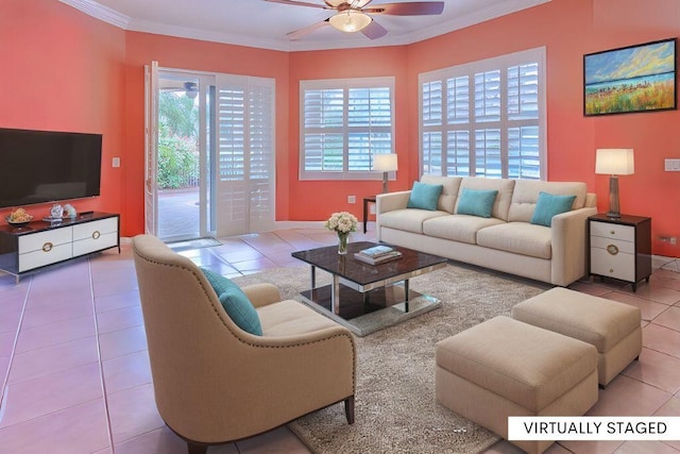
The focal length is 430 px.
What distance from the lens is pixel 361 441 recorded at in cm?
189

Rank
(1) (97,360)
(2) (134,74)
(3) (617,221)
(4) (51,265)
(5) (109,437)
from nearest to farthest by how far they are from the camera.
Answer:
(5) (109,437), (1) (97,360), (3) (617,221), (4) (51,265), (2) (134,74)

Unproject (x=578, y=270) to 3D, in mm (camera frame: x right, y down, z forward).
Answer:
(2267, 414, 4090)

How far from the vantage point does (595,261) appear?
4141 mm

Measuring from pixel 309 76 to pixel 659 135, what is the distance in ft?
16.3

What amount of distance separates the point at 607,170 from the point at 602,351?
8.21 feet

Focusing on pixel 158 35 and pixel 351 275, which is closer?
pixel 351 275

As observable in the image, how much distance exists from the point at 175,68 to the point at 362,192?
11.3 feet

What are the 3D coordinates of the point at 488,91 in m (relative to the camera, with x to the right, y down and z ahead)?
(2.01, -1.83, 5.83)

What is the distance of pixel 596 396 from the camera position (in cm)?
213

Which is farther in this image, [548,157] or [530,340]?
[548,157]

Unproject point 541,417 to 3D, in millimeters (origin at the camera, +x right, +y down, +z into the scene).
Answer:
(840, 793, 1795)

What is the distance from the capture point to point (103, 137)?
571 cm

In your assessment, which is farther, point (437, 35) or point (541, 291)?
point (437, 35)

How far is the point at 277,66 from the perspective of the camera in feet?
23.5

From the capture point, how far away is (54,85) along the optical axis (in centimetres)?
496

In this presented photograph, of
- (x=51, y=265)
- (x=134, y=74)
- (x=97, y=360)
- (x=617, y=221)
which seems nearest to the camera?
(x=97, y=360)

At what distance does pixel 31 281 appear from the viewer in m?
4.39

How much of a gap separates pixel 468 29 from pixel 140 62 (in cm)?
463

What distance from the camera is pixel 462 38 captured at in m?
6.11

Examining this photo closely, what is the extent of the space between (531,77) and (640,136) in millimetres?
1479

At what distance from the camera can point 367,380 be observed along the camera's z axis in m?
2.45

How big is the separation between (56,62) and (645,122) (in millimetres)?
6469
